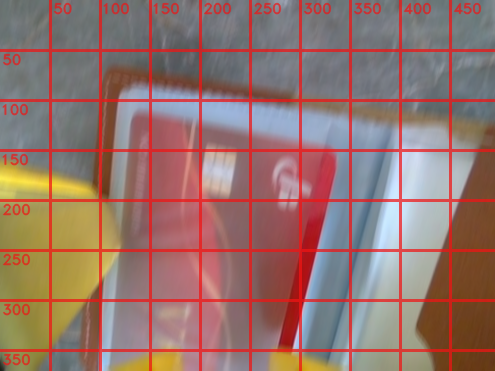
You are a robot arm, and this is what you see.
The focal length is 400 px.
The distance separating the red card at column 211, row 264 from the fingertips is 25 millimetres.
